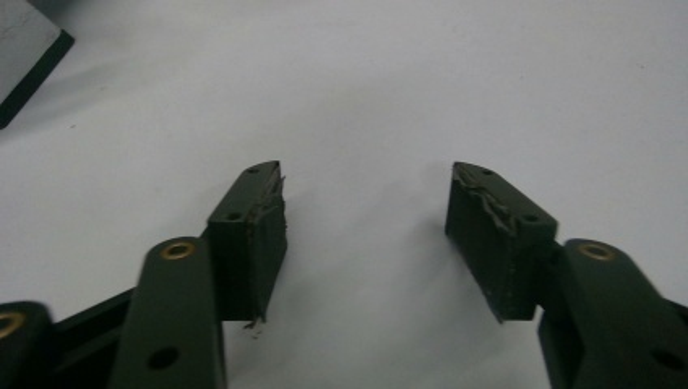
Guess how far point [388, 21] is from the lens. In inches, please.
6.0
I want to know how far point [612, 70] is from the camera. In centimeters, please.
14.1
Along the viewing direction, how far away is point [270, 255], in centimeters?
8.2
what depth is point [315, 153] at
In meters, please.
0.122
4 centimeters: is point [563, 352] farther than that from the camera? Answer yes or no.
Yes
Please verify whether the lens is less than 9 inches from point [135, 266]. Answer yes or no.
Yes
